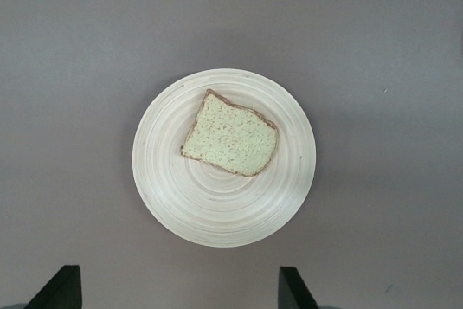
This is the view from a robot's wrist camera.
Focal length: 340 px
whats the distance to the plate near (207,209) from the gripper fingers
approximately 43.1 cm
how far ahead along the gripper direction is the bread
approximately 39.5 cm
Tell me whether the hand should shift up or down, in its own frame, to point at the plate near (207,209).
down
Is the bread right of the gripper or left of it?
right
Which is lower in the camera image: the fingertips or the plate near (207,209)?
the fingertips
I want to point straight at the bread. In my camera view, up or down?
up
